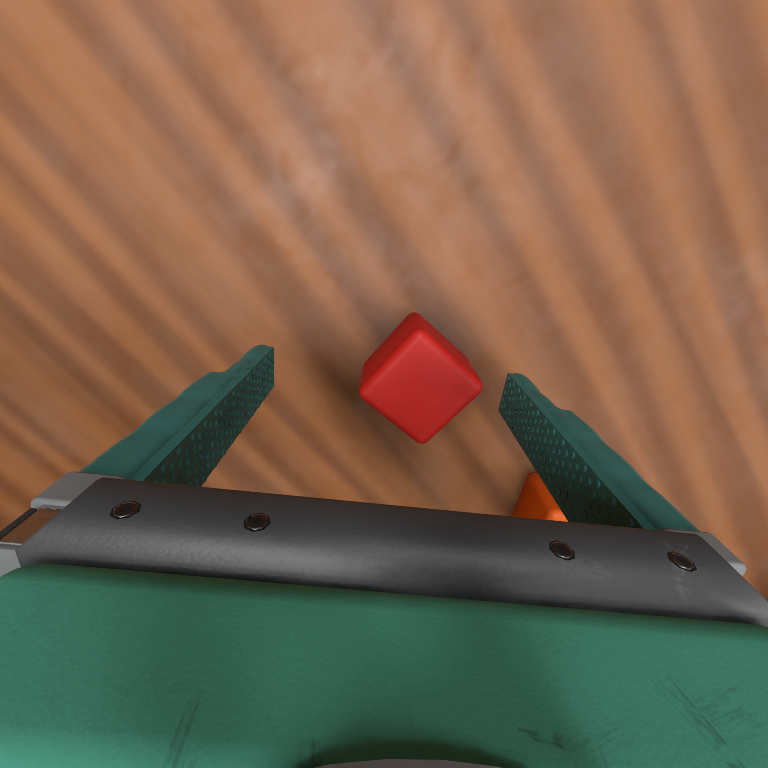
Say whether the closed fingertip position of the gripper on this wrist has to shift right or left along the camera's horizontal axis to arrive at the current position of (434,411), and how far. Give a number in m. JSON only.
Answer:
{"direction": "right", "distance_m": 0.029}

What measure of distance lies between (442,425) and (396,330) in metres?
0.075

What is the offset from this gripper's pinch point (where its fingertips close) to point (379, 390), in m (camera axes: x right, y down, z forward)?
(-0.006, 0.007, 0.024)

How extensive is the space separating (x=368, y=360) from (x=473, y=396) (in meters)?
0.083

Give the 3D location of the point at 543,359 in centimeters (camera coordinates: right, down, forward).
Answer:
(12.3, -1.9, 28.6)

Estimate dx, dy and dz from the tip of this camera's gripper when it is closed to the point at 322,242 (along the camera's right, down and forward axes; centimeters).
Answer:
(-4.6, -9.5, 4.7)

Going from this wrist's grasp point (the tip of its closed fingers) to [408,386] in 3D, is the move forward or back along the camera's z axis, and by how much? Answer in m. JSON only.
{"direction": "forward", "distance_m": 0.023}

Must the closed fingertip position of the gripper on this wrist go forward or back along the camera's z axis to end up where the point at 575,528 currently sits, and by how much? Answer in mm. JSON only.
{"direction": "back", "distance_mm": 130}

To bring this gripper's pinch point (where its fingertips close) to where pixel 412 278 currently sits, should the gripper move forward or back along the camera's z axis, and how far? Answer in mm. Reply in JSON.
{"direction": "forward", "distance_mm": 56}

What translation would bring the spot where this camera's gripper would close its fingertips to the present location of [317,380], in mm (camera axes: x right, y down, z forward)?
(-56, 0, 86)

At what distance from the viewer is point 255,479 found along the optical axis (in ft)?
1.089

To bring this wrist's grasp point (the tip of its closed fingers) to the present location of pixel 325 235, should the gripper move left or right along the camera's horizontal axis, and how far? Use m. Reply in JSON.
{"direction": "left", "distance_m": 0.043}

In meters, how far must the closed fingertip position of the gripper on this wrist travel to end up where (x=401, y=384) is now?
0.024

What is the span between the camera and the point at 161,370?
0.960ft

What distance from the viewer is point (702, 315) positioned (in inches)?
10.72

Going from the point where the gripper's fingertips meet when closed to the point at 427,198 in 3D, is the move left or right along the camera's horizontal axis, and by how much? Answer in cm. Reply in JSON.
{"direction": "right", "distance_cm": 2.5}

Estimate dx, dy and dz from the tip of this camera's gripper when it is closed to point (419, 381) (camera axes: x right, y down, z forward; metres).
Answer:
(0.019, 0.001, 0.021)

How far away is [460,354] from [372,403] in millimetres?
74

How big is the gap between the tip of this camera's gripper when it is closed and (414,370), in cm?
2.5

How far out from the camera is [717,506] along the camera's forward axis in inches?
13.33
